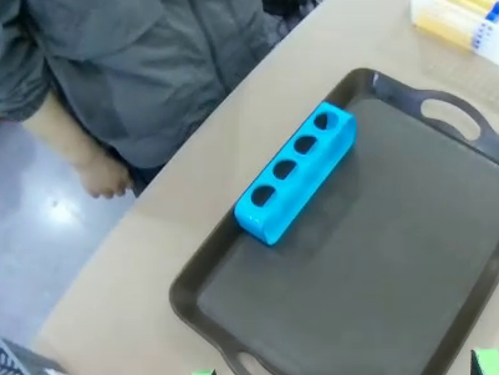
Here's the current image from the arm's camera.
wondering how long the blue tube rack @ (x=280, y=192) is -> approx. 173 millimeters
What is the true 3D distance from the black tray @ (x=357, y=310) to the blue tube rack @ (x=280, y=192)? -> approx. 148 millimeters
